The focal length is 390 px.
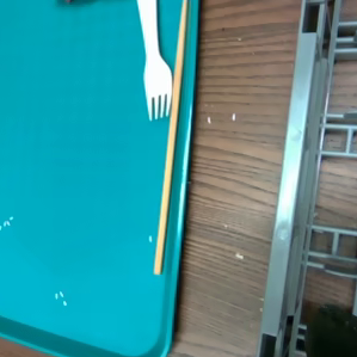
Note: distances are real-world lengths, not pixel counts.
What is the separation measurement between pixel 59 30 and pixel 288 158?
0.289 metres

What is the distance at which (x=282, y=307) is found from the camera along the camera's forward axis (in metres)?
0.210

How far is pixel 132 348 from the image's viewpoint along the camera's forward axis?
0.343 m

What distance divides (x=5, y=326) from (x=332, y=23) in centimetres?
40.3

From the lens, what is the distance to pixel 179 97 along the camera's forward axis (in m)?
0.333

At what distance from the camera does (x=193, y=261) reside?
33.2 cm

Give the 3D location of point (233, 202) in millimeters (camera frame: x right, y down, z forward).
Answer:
(43, 19, 323)

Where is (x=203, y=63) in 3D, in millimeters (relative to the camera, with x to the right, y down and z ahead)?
(20, -98, 336)

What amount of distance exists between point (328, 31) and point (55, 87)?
25.3 cm

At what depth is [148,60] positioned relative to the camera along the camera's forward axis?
0.340 metres

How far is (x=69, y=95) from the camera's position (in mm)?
380

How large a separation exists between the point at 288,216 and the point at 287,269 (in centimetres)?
2.8

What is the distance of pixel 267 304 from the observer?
0.211 metres

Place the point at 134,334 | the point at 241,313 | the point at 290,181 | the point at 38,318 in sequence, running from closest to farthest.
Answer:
the point at 290,181, the point at 241,313, the point at 134,334, the point at 38,318

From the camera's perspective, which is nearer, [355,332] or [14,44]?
[355,332]

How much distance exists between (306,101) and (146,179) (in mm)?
171

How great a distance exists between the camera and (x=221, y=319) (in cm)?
32.2

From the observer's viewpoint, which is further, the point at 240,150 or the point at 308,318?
the point at 240,150

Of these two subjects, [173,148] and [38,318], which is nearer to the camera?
[173,148]

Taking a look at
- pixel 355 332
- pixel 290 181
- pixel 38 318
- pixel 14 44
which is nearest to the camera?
pixel 355 332

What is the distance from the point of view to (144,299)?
1.119ft

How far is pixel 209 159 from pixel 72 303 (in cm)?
19.2

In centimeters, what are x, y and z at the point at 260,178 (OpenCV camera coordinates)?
(6.3, 0.0, 31.6)
